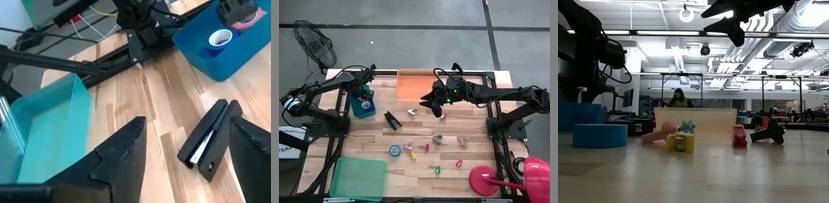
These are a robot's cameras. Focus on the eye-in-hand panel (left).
How far past the fingertips, in the pointing direction, is the stapler at column 209, row 137 in centimetres? 23.1 centimeters
How far to the left or right of where the gripper is pointing is the stapler at column 209, row 137 in centimetres? Right 5.3 centimeters
